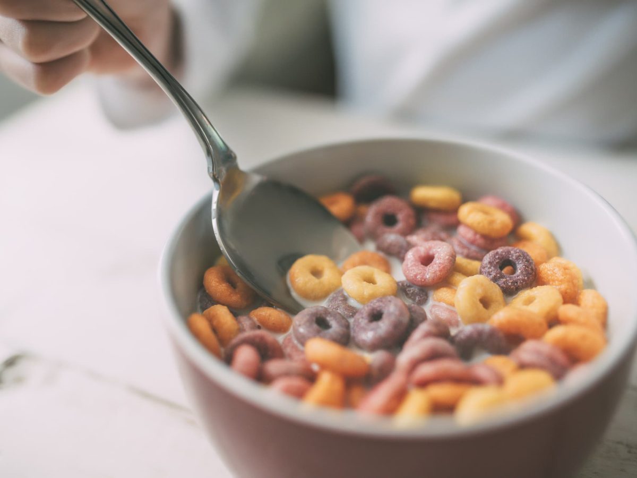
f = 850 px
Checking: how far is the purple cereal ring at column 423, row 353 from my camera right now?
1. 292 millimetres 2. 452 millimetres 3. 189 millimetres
3. 189 millimetres
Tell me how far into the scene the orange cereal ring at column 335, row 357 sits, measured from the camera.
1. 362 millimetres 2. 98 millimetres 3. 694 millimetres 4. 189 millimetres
4. 189 millimetres
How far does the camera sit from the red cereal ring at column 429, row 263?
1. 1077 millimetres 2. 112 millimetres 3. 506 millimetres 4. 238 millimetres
4. 238 millimetres
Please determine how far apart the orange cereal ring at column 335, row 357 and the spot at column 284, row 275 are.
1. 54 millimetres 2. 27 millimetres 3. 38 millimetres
1. 54 millimetres
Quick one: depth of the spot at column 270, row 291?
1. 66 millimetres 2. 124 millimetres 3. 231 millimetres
3. 231 millimetres
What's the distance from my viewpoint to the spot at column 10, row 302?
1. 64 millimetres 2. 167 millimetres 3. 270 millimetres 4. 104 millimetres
3. 270 millimetres
